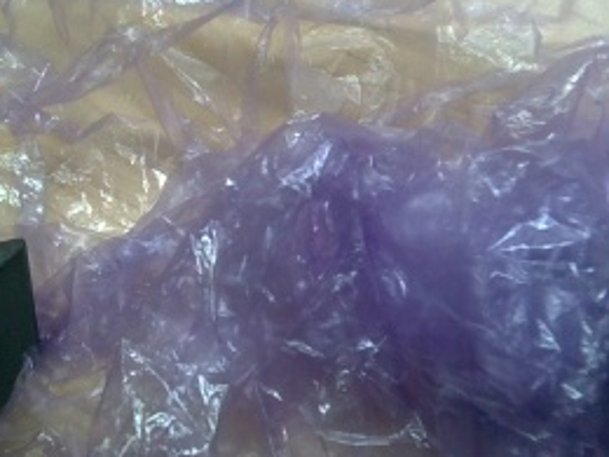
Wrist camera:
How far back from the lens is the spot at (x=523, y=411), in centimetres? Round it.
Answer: Estimated at 8 cm.
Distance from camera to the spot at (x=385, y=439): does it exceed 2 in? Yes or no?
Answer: Yes.
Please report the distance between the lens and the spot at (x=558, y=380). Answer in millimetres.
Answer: 79 mm.
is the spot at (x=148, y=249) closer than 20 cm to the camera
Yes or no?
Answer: Yes.
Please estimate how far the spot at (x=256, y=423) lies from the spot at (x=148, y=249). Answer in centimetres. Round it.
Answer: The distance is about 3 cm.
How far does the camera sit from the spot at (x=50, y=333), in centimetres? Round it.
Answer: About 8 cm.
